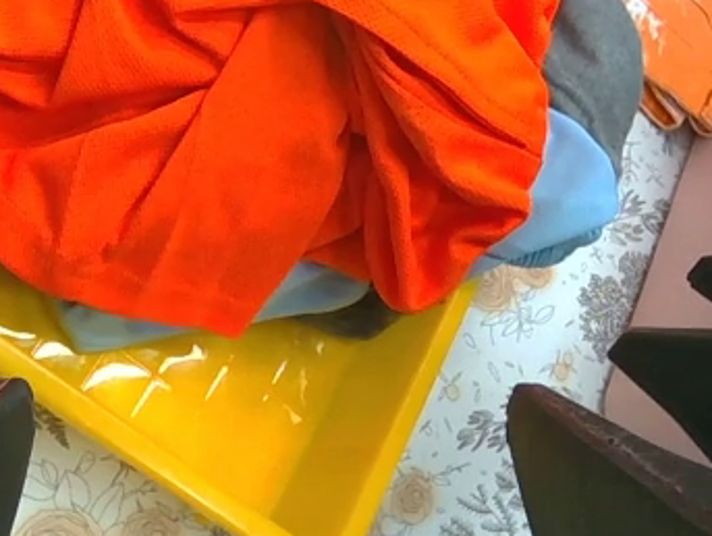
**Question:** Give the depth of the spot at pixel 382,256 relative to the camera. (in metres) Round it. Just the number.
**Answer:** 0.33

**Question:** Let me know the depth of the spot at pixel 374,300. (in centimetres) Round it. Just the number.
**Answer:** 41

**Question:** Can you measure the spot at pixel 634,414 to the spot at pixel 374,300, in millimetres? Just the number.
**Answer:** 198

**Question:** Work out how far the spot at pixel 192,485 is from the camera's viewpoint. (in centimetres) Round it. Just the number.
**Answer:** 30

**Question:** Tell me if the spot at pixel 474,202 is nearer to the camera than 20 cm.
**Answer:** no

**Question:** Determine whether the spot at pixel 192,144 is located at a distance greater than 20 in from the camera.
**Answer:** no

